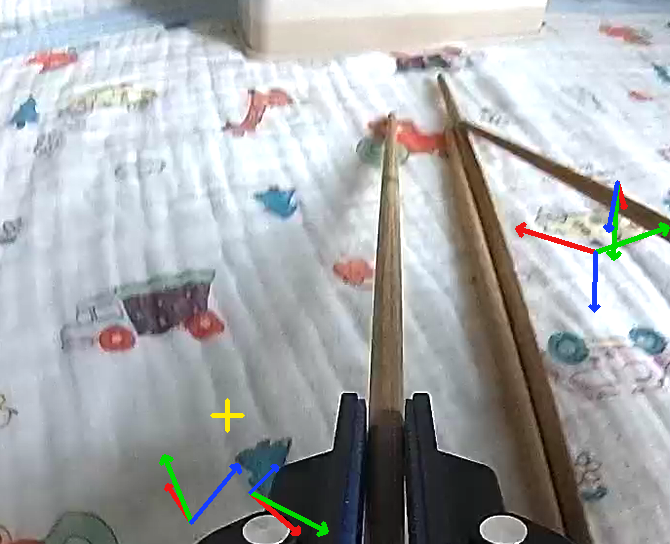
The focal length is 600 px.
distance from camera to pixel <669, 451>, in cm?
15.7 centimetres.
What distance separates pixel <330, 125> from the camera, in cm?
26.3 centimetres.
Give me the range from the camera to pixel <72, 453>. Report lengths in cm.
15.3 centimetres.
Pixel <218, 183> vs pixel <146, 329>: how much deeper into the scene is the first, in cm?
4.8 centimetres.
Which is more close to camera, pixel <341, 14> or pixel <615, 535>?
Pixel <615, 535>.
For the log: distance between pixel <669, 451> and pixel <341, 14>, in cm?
25.6 centimetres.
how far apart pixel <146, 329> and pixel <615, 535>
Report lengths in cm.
15.2 centimetres.
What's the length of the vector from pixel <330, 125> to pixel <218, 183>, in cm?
6.2 centimetres.
